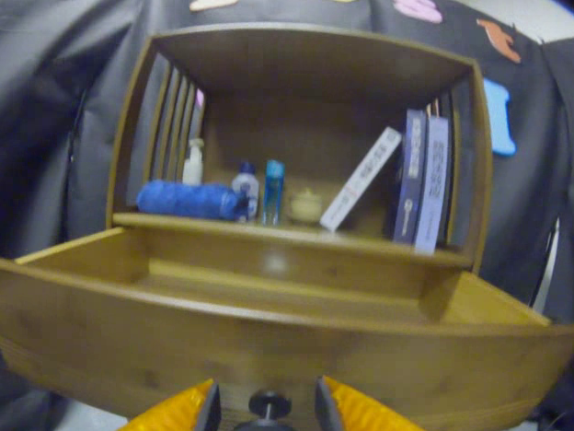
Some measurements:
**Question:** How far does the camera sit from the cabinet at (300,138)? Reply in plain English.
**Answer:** 29.0in from the camera.

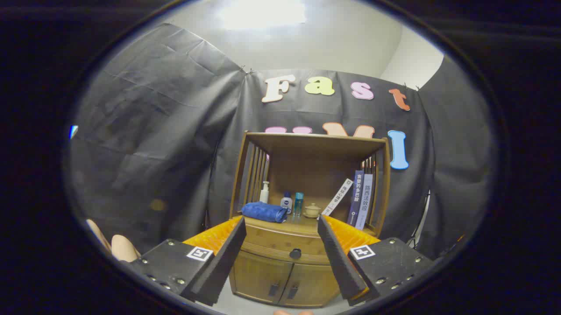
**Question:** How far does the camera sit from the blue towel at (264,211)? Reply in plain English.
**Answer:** 20.6in from the camera.

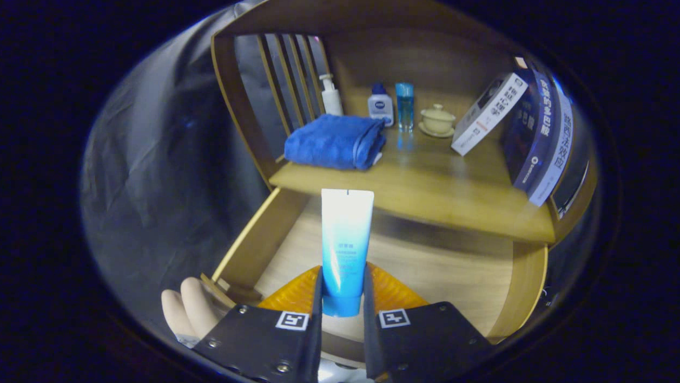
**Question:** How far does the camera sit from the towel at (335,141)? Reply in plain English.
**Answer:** 10.6in from the camera.

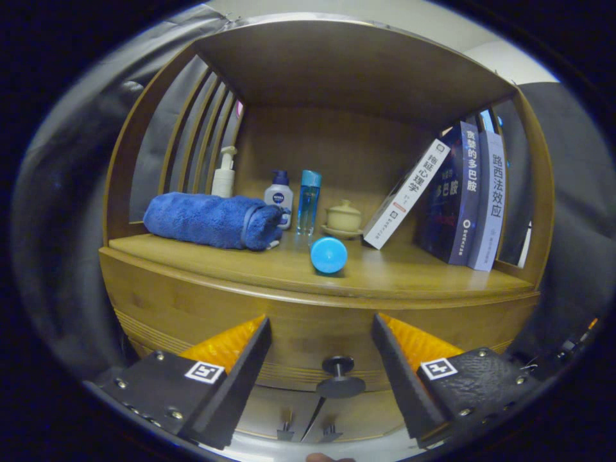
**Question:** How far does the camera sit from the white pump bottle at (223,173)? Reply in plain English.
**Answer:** 15.5in from the camera.

